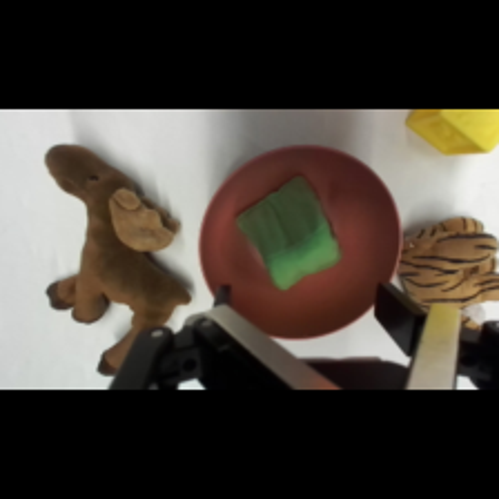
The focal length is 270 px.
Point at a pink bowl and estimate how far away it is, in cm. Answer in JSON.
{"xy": [368, 212], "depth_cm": 25.0}
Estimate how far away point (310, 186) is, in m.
0.264
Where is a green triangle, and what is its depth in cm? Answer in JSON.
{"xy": [288, 230], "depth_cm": 24.1}
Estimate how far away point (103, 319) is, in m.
0.323
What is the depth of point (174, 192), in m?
0.279
